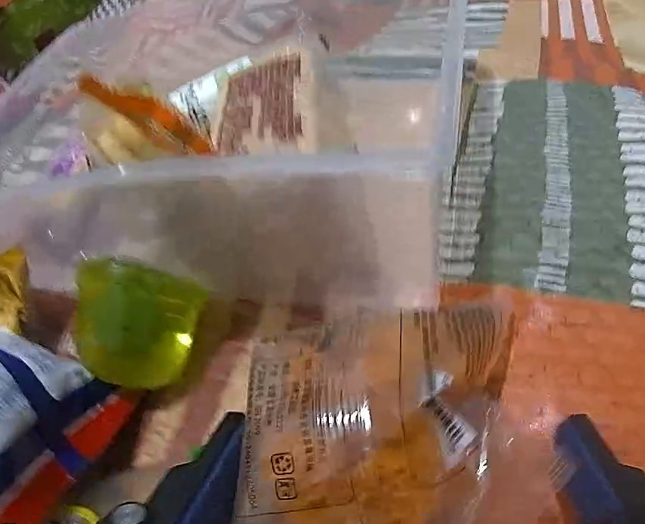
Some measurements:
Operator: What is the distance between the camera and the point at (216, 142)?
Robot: 14.5 cm.
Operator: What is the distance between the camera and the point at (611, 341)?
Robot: 12.7 cm.
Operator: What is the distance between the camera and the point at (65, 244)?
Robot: 16.6 cm.
